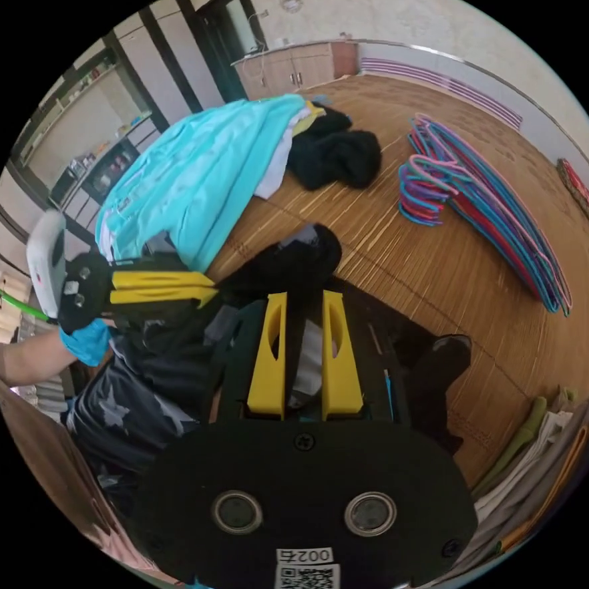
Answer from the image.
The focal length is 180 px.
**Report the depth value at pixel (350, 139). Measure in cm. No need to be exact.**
24 centimetres.

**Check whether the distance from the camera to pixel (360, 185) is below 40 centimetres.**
yes

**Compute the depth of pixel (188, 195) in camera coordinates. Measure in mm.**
Roughly 270 millimetres from the viewpoint.

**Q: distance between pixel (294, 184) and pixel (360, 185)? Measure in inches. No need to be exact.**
I'd say 5 inches.

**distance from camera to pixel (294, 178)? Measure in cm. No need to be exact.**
It's roughly 32 centimetres from the lens.

